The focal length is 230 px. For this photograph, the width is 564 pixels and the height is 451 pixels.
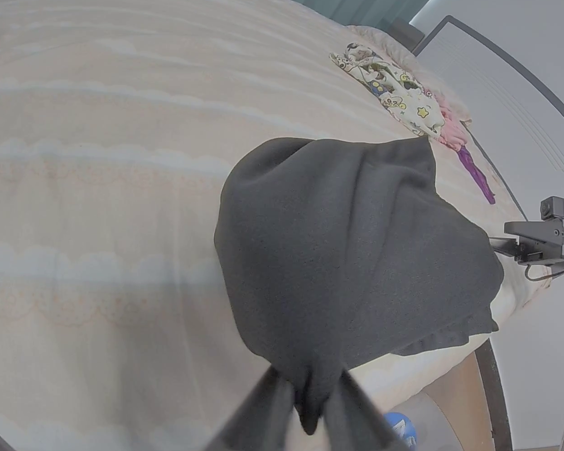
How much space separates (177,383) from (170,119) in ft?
0.572

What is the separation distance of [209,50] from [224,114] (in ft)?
0.455

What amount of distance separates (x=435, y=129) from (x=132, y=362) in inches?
23.05

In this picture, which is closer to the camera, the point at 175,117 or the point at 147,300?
the point at 147,300

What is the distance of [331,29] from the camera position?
744mm

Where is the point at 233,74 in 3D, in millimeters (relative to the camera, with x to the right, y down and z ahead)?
(-57, -168, 238)

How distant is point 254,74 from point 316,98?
0.086 metres

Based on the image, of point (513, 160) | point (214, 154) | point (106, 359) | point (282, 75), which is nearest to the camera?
point (106, 359)

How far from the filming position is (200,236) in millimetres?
128

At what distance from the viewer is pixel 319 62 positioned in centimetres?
39.7

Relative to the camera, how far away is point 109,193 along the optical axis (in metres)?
0.117

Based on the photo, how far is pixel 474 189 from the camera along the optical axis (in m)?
0.463

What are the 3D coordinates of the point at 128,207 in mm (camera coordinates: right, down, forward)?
(-84, -11, 119)

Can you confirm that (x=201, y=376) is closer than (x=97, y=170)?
Yes

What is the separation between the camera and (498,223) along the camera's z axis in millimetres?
442

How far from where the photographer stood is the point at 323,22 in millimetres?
777

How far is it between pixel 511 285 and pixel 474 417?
92.7cm

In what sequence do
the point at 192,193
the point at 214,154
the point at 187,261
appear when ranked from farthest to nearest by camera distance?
the point at 214,154, the point at 192,193, the point at 187,261

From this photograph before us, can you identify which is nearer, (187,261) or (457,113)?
(187,261)

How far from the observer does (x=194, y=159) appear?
156 millimetres

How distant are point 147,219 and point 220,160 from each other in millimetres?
69

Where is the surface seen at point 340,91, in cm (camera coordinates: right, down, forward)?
(9.2, -22.0, 34.8)

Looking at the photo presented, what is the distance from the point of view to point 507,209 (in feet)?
2.017
